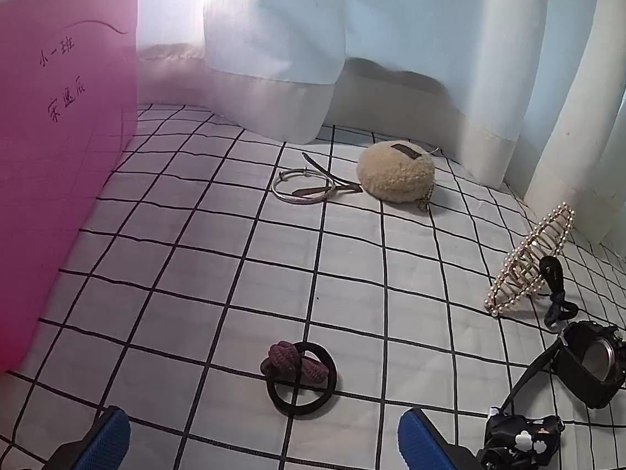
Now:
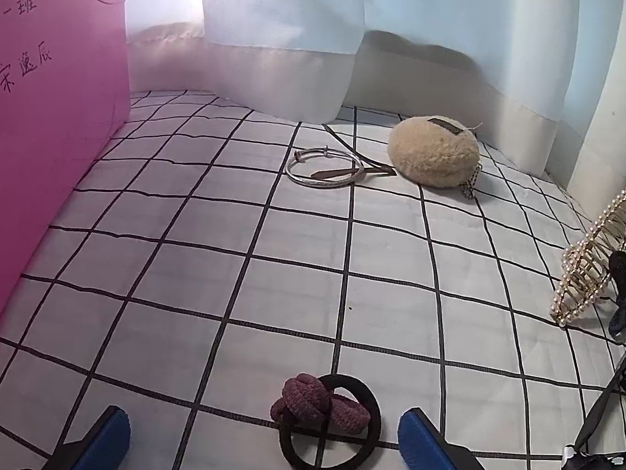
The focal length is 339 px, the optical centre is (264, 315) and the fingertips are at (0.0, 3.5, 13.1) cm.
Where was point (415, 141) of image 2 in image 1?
[378, 165]
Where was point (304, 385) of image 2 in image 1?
[283, 348]
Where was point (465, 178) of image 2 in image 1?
[421, 194]
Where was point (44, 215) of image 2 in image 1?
[75, 221]
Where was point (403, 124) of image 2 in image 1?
[371, 149]
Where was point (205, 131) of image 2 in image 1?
[204, 149]
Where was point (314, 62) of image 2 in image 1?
[298, 91]
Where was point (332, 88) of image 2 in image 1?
[313, 113]
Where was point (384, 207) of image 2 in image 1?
[349, 220]
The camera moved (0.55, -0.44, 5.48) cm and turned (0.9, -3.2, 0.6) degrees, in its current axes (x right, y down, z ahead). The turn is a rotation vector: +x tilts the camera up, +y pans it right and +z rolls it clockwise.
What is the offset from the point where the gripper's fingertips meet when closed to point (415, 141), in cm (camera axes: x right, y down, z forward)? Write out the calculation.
Same point in image 1: (378, 165)
Lens distortion: too large to triangulate
Depth by eye ≈ 18.3 cm
Right of the camera ≈ 9.8 cm
Down from the camera ≈ -11.3 cm
From the fingertips = (right, down, depth) - fingertips = (9.8, -11.3, 18.3) - (0.0, 3.5, 13.1) = (9.8, -14.8, 5.2) cm
Between the fingers? no
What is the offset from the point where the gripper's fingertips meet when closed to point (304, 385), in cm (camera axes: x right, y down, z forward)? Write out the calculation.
Same point in image 1: (283, 348)
Lens distortion: small
With the camera's turn undone = (283, 348) rotated by (-0.9, 3.2, -0.6) degrees = (302, 353)
Parallax in y = 353 - 385 = -32 px
Pixels from centre = 353 - 315 = 38 px
Depth = (focal length × move down - pixels from centre × move ahead) / parallax = (339 × (-0.44) - 38 × 5.48) / (-32) = (-149.16 - 208.24) / (-32) = -357.4 / (-32) = 11.2 cm
Right of the camera = (x - centre x) × depth / focal length = (304 - 264) × 11.2 / 339 = 1.3 cm
Down from the camera = (y - centre y) × depth / focal length = (385 - 315) × 11.2 / 339 = 2.3 cm
From the fingertips = (right, down, depth) - fingertips = (1.3, 2.3, 11.2) - (0.0, 3.5, 13.1) = (1.3, -1.2, -1.9) cm
Between the fingers? maybe
